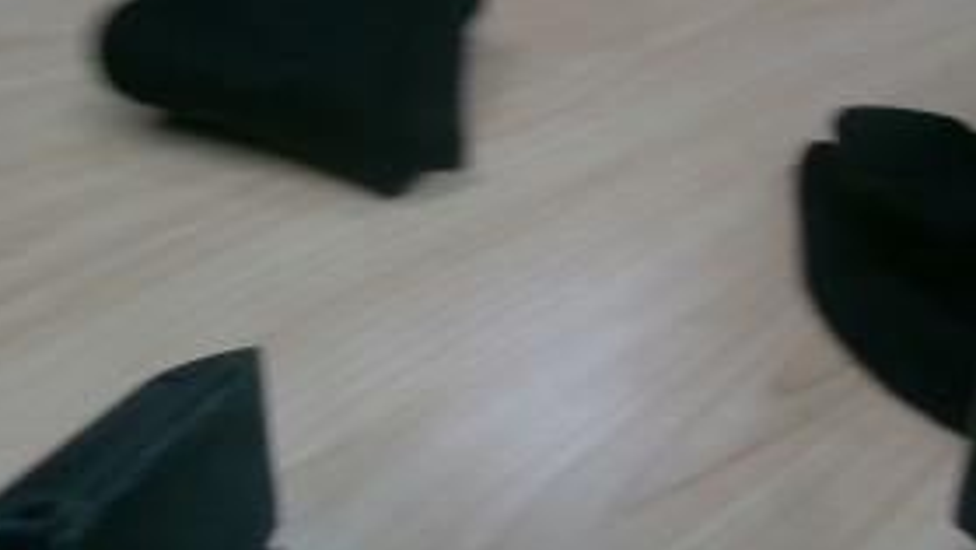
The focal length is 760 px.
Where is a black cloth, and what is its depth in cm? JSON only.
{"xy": [285, 40], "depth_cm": 19.4}
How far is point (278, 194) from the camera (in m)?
0.195
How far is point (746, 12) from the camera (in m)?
0.294
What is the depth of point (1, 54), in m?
0.222
